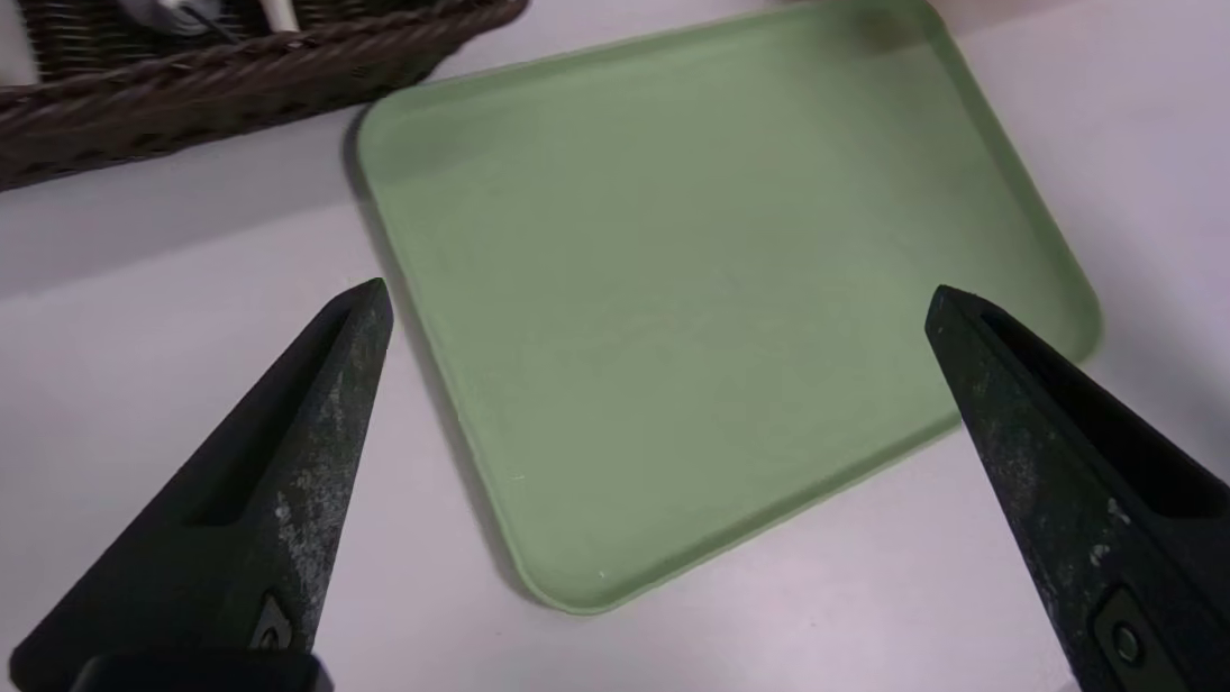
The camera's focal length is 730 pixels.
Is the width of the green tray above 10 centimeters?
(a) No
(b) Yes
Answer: b
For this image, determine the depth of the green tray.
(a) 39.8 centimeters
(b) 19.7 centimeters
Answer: a
